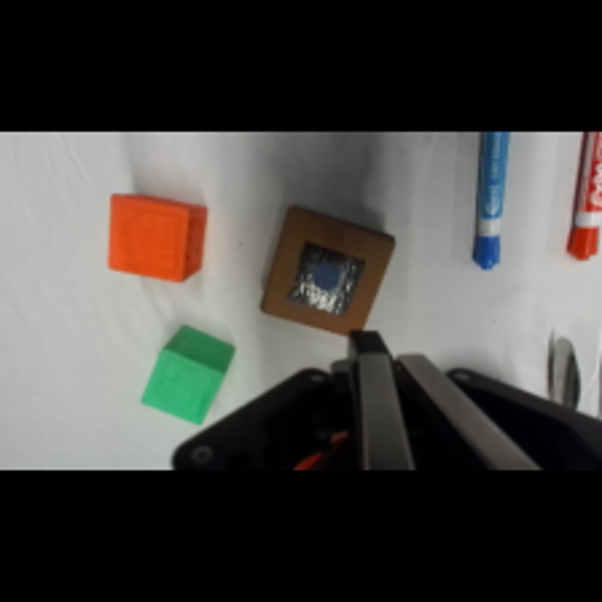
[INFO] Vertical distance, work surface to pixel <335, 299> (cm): 3.7
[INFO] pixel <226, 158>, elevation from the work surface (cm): 0.0
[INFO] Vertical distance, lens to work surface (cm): 29.8
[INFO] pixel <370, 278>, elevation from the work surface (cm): 3.7
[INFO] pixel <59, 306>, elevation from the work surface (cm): 0.0
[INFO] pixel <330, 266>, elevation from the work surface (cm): 3.7
